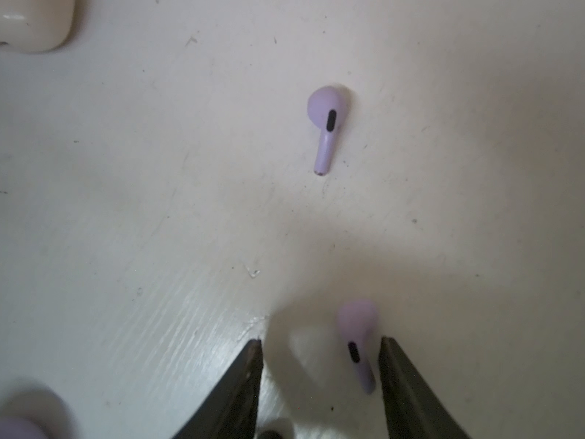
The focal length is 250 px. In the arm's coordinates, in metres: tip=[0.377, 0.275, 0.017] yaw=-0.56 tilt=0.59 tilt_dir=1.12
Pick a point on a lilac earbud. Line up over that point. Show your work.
Lilac earbud: at (358, 345)
Spot straight below the gripper: (319, 346)
Offset right in the image ≈ 0.016 m
Offset up in the image ≈ 0.001 m
Image right, in the arm's axes = (cos(yaw), sin(yaw)) = (cos(-0.56), sin(-0.56)) = (0.847, -0.531)
Image up, in the arm's axes = (-sin(yaw), cos(yaw)) = (0.531, 0.847)
Move = offset right × image right + offset up × image up = 0.016 × (0.847, -0.531) + 0.001 × (0.531, 0.847) = (0.014, -0.008) m
Goal = tip + move = (0.377, 0.275) + (0.014, -0.008) = (0.391, 0.267) m
Length of the move = √(0.014² + (-0.008)²) = 0.016 m
Lined up before moving (within 0.02 m)? 0.016 < 0.02, so yes
